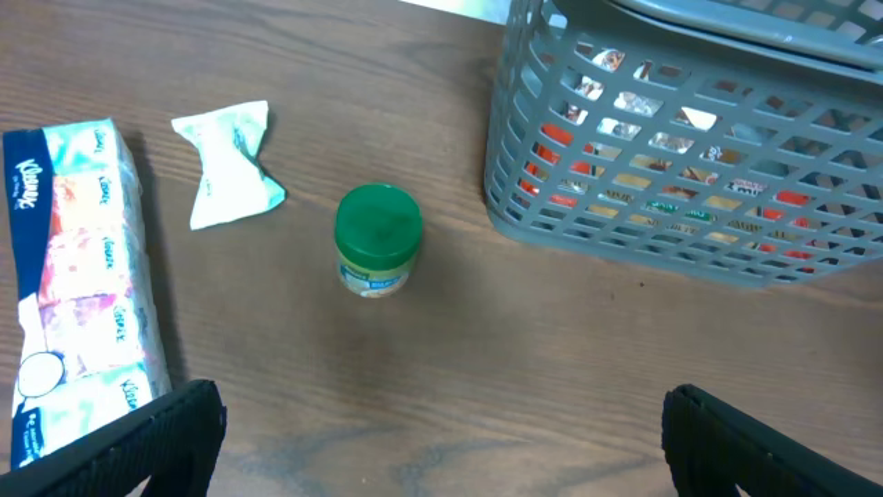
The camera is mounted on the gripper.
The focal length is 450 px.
Which way is the green-lidded jar from the fingertips, left or right, and how far?
Left by 4.9 cm
Along the gripper's pointing direction, would the green-lidded jar lie beyond a 40 cm advance? (Y/N)
N
